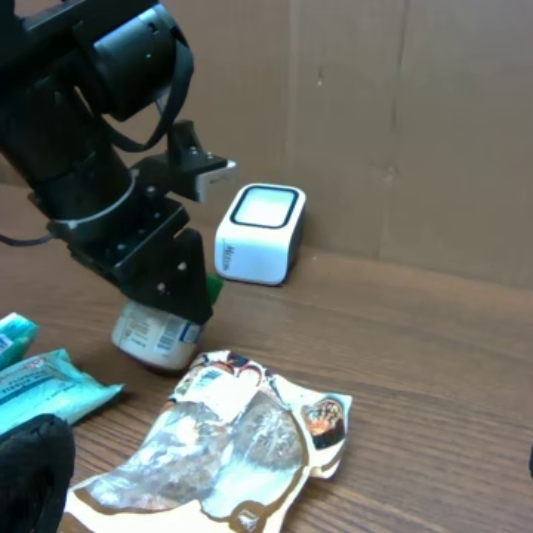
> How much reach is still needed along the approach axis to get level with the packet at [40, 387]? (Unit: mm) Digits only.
203
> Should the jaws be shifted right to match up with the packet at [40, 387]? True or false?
False.
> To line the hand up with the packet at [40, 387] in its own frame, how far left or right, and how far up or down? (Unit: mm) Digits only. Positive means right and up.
-192, -152
